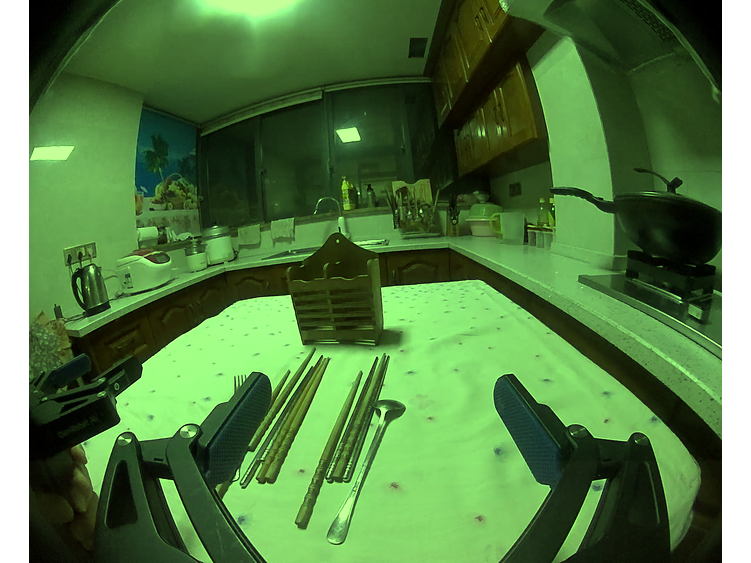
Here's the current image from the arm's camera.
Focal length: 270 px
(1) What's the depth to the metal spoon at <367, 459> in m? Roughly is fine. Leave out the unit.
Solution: 0.21
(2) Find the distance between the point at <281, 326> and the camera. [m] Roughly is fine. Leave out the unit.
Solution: 0.55
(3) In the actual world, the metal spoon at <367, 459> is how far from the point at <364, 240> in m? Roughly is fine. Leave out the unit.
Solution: 1.87
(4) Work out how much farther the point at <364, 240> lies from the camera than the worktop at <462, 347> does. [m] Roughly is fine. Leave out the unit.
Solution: 1.59
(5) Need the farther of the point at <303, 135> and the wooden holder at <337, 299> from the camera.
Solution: point at <303, 135>
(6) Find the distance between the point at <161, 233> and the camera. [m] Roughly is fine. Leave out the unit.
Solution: 1.45
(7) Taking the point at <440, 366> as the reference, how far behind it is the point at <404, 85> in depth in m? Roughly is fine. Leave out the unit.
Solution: 1.44
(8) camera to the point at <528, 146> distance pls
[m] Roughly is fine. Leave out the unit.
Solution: 0.89
